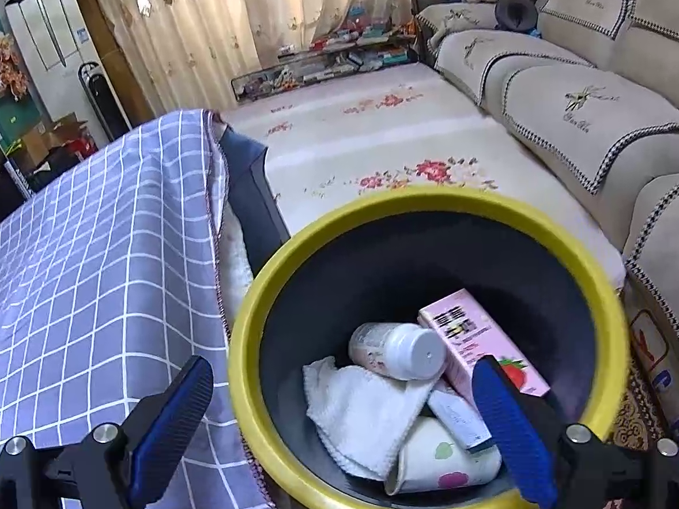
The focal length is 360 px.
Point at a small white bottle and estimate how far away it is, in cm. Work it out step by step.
Pixel: (397, 350)
Edge pixels: (398, 323), (398, 380)
Span in the image = 380 - 323 = 57 px
Physical span ≈ 4.5 cm
Distance from the camera = focal length × physical span / span in the image = 360 × 4.5 / 57 = 28.4 cm
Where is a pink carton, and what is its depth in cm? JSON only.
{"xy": [466, 345], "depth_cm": 25.9}
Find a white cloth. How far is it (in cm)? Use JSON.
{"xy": [362, 414], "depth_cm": 25.1}
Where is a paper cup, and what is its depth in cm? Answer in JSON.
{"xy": [443, 460], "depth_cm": 22.2}
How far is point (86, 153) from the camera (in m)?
1.794
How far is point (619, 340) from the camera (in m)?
0.142
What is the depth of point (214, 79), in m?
2.304
